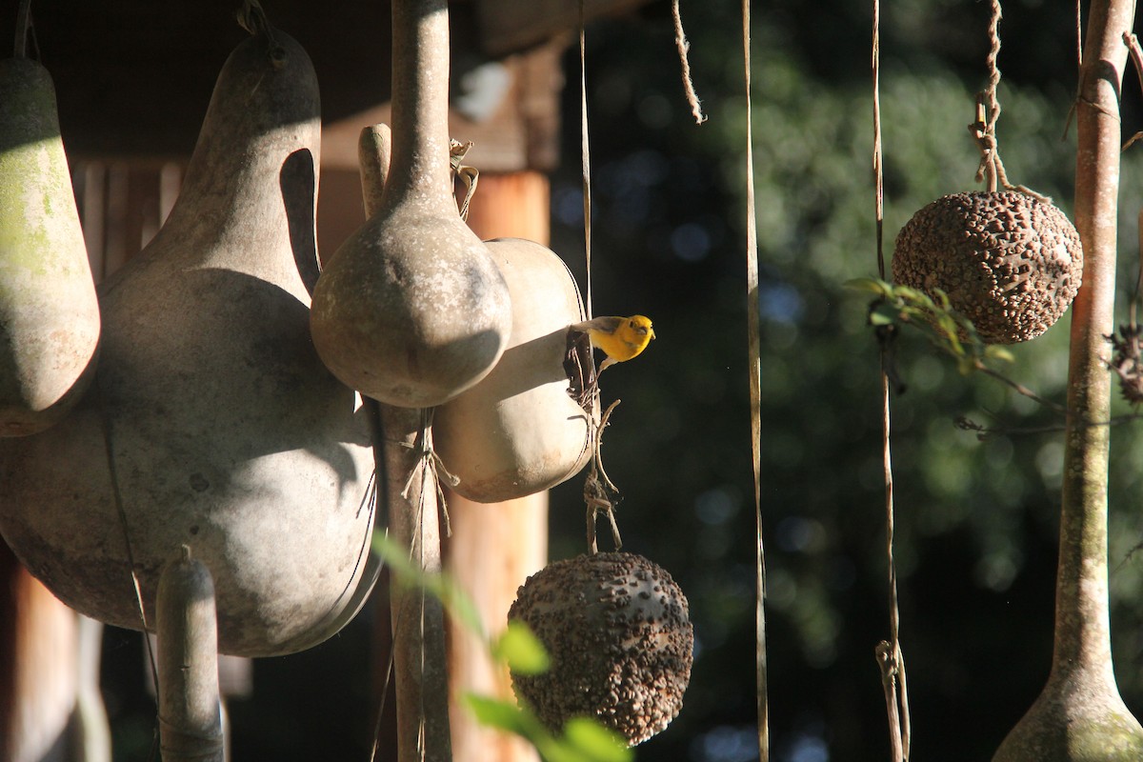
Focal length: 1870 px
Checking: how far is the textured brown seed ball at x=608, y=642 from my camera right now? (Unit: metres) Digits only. 1.96
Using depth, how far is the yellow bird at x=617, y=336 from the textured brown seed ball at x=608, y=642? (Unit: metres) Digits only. 0.35
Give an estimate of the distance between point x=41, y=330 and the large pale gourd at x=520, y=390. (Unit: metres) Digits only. 0.53
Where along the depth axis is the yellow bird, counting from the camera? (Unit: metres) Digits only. 2.09
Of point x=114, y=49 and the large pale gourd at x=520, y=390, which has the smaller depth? large pale gourd at x=520, y=390
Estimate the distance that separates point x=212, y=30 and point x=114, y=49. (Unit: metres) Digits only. 0.15
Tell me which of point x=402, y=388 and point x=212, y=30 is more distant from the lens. point x=212, y=30
